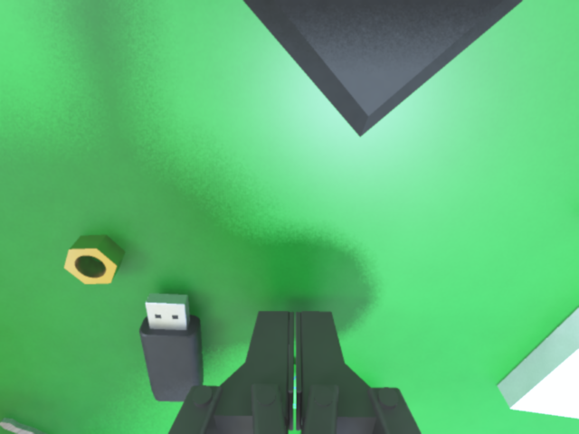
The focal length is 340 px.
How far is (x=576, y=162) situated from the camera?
0.295ft

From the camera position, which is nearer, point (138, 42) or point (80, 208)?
point (138, 42)

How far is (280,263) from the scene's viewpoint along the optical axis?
106mm

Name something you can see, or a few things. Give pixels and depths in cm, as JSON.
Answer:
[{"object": "plug", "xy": [172, 346], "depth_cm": 11.1}, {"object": "nut", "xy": [90, 266], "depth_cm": 10.0}]

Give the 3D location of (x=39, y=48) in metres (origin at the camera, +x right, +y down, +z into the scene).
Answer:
(-0.053, -0.036, 0.072)

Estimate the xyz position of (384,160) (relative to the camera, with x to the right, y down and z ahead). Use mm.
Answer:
(25, -15, 88)

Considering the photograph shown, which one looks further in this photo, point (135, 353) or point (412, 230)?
point (135, 353)

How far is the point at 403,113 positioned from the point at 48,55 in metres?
0.081

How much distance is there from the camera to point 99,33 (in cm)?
7.1

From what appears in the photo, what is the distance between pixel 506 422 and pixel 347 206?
0.152 metres

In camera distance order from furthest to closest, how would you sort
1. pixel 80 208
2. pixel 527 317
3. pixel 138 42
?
pixel 527 317, pixel 80 208, pixel 138 42

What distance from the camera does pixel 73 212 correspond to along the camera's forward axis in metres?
0.094

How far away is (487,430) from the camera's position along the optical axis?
0.549 feet

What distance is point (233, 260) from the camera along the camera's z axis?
4.11 inches

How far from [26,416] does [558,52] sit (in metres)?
0.227

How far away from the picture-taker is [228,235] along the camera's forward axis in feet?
0.326

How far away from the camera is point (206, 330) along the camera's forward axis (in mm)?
121

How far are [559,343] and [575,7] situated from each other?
0.113 metres
